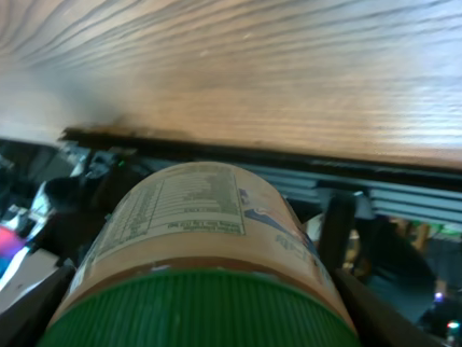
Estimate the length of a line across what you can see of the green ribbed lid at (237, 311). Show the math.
True span ≈ 5.0 cm
Edge pixels: (69, 311), (330, 311)
Span in pixels = 330 - 69 = 261 px
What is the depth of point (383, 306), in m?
0.071
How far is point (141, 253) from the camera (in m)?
0.072
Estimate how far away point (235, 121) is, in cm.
30.0
